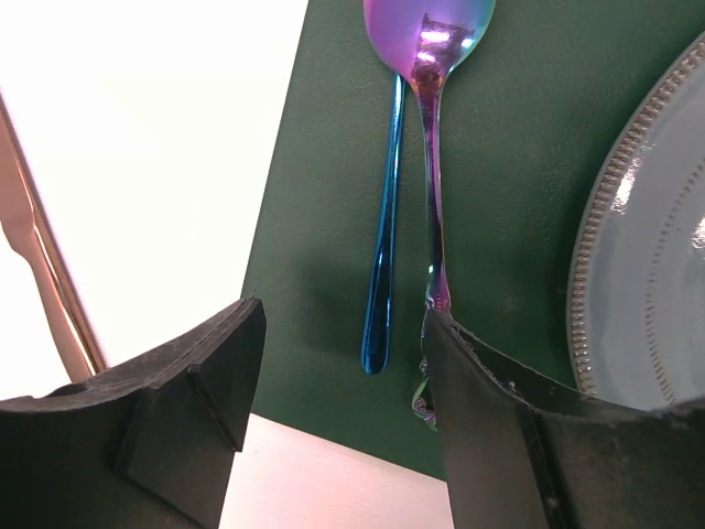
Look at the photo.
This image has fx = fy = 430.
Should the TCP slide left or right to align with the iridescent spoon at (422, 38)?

right

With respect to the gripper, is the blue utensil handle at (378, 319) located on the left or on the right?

right

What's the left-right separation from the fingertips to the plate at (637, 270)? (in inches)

right 4.0

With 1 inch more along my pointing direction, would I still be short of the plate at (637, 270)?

nope

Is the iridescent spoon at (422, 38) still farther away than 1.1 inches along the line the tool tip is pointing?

yep

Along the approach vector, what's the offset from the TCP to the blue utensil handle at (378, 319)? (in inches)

0.6

